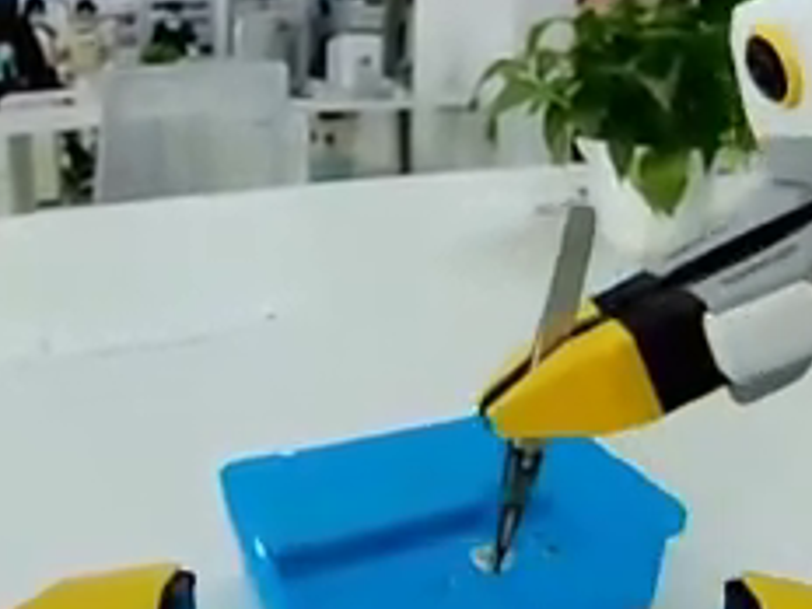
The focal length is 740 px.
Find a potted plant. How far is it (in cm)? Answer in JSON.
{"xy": [624, 82], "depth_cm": 76.2}
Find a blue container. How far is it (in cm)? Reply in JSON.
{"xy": [362, 533], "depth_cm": 33.4}
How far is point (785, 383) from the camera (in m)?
0.197
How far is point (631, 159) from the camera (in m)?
0.793
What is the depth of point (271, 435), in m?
0.438
